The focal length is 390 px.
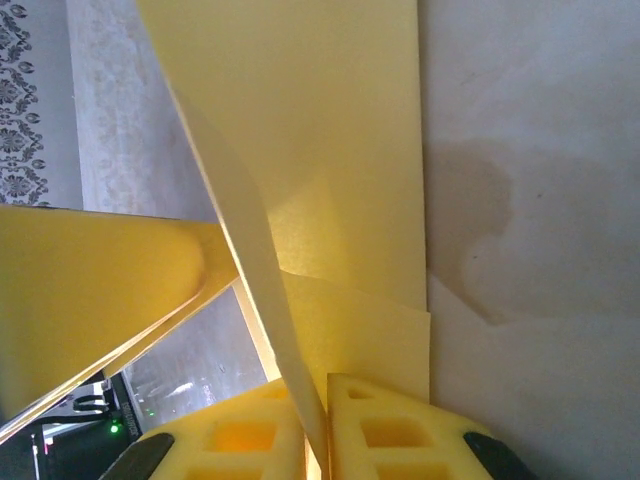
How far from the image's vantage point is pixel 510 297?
0.063m

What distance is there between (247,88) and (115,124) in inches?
9.71

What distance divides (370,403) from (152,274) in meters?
0.049

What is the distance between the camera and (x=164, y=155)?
7.94 inches

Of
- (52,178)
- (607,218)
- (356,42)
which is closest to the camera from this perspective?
(607,218)

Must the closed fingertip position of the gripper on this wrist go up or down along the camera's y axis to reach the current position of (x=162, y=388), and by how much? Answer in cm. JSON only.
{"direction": "down", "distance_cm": 6.5}

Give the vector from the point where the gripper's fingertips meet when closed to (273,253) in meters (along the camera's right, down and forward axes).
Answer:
(-0.012, -0.033, 0.000)

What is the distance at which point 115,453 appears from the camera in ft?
1.187

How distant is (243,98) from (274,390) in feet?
0.213

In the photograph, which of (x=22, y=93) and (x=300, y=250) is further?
(x=22, y=93)

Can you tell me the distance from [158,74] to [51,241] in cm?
16.0

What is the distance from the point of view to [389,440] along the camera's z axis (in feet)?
0.237

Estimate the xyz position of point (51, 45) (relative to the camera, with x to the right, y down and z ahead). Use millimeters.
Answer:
(-328, -242, 474)

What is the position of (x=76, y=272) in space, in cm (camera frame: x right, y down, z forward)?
(-4.1, 0.5, 6.6)

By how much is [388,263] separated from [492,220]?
2.2cm

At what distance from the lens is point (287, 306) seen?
0.092 metres

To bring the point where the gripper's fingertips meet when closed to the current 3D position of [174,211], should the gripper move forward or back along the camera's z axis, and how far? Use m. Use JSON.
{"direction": "forward", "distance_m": 0.106}

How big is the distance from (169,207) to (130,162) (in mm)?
87

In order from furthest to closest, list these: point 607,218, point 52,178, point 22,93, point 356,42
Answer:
point 52,178 > point 22,93 > point 356,42 > point 607,218

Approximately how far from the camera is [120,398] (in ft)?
1.303

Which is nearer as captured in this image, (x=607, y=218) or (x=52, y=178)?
(x=607, y=218)

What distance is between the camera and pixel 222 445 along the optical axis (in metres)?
0.069

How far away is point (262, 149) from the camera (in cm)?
9.1

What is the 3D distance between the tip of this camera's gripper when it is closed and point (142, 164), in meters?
0.201

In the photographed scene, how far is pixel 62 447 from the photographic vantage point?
0.348m

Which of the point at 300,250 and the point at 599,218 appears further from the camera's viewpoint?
the point at 300,250

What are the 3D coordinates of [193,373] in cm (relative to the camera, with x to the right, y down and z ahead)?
(-6.7, 6.9, 20.8)
